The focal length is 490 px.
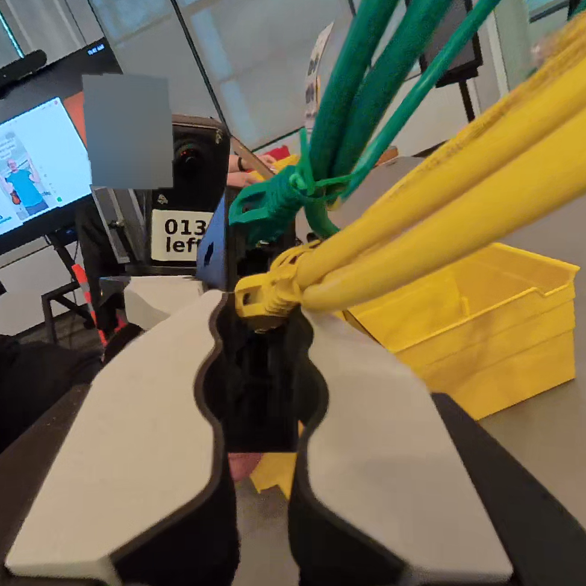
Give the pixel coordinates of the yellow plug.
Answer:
(260,297)

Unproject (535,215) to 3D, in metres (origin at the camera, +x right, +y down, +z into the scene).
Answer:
(0.028, -0.009, 0.062)

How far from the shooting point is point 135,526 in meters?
0.063

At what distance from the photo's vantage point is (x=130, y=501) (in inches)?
2.62

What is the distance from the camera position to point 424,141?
16.085 ft

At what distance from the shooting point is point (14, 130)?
334.3 cm

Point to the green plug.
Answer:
(263, 203)

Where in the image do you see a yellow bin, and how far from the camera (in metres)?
(495, 326), 0.381 metres

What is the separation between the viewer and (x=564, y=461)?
34.9 centimetres

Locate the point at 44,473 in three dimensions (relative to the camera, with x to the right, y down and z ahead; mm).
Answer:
(-39, 28, 70)

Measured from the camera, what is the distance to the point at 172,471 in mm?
72

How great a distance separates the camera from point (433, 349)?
375 mm

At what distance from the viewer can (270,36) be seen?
15.794 feet
